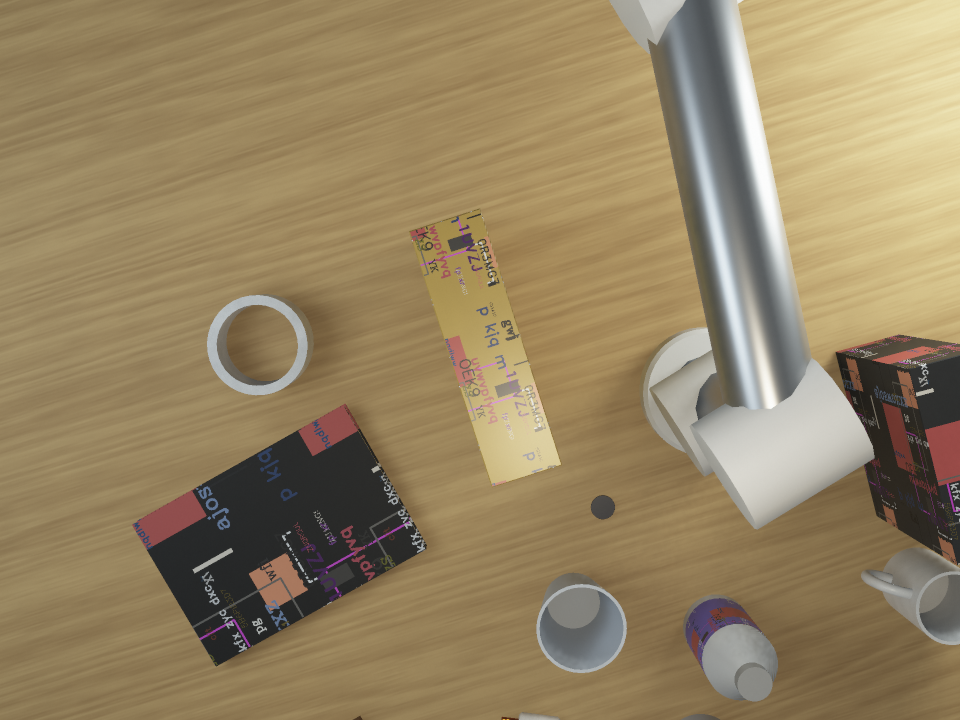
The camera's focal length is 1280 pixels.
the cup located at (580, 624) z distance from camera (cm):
126
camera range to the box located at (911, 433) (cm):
108
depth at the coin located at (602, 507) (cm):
125
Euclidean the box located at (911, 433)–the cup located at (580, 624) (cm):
38
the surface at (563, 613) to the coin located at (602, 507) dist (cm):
11
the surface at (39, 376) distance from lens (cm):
124
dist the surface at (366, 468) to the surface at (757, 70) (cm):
54
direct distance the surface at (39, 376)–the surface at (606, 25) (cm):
64
